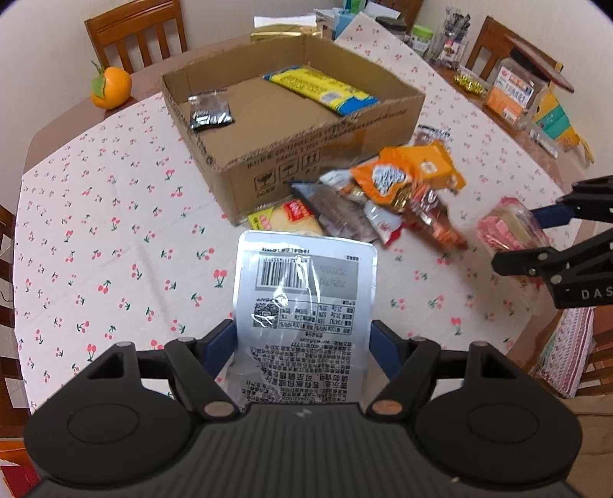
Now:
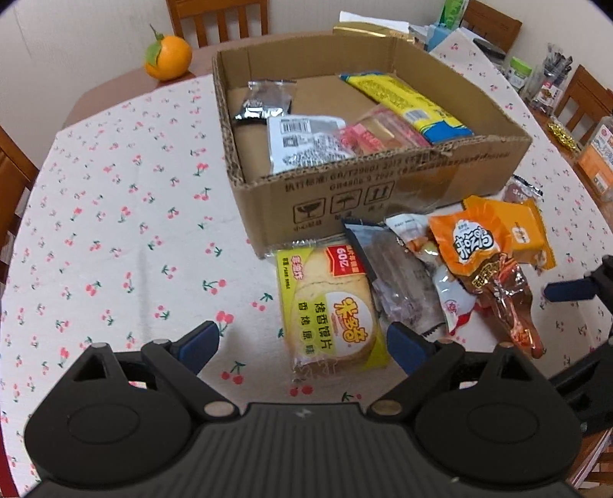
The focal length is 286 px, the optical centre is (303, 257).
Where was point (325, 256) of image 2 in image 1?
[282, 210]
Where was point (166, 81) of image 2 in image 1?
[112, 109]
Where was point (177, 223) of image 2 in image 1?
[163, 218]
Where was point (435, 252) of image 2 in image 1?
[361, 192]
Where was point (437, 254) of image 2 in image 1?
[362, 193]
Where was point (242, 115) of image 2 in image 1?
[194, 125]
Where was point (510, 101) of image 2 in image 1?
[415, 65]
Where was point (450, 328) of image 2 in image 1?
[385, 240]
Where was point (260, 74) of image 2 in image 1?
[198, 88]
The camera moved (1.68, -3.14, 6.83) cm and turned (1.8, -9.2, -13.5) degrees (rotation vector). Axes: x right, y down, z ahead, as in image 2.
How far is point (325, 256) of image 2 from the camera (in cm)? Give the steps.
Match in image 1: (282, 210)
Lens distortion: small
With the camera's turn undone = (282, 210) rotated by (-1.8, 9.2, 13.5) degrees = (338, 221)
Shift in y = 221 - 256 = -35 px
Pixels from centre = 221 - 257 = -36 px
Depth = (focal length * move down - pixels from centre * move ahead) / shift = (286 * (-3.14) - (-36) * 6.83) / (-35) = (-898.04 - (-245.88)) / (-35) = -652.16 / (-35) = 18.6 cm
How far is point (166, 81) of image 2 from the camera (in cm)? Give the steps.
Match in image 1: (112, 109)
Lens distortion: too large to triangulate
Estimated depth: about 36.1 cm
